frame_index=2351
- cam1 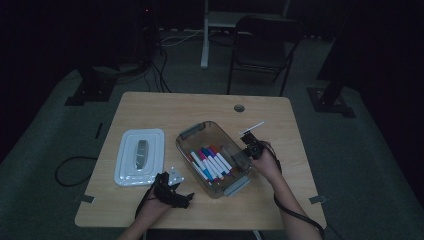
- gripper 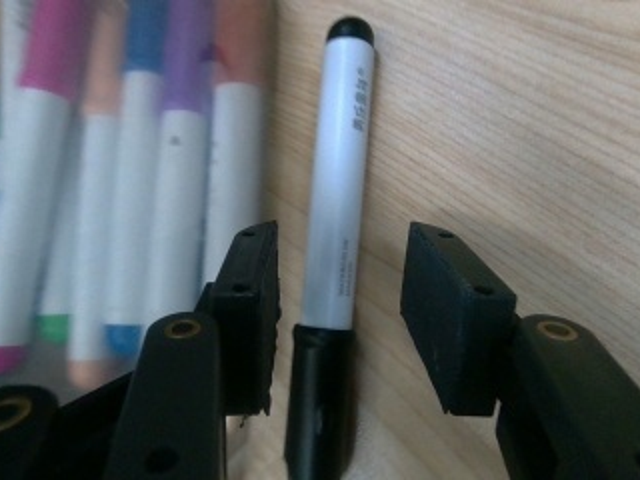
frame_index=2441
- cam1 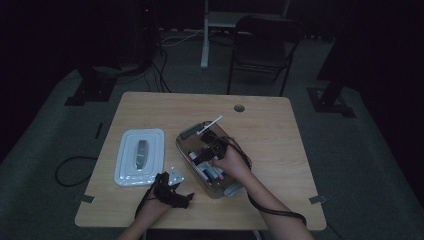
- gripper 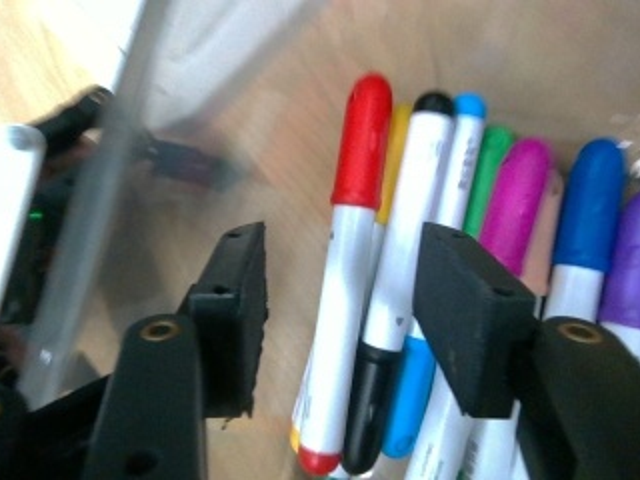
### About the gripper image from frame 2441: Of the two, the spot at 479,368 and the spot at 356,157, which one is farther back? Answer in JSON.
{"answer": "spot at 356,157"}

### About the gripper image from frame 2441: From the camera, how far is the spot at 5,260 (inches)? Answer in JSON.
{"answer_in": 4.4}

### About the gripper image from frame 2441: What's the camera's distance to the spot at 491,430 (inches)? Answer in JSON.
{"answer_in": 5.8}

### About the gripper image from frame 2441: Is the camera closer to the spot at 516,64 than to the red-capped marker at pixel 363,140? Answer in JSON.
{"answer": false}

